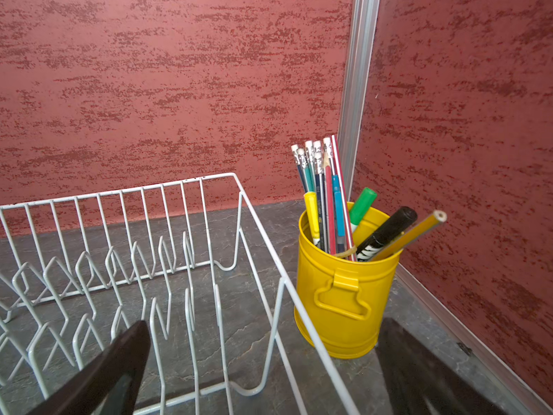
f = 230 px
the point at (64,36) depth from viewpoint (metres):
0.314
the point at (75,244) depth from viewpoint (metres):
0.374
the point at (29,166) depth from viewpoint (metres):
0.373
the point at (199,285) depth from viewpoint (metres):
0.308
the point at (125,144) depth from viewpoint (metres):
0.400
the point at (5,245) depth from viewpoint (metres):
0.369
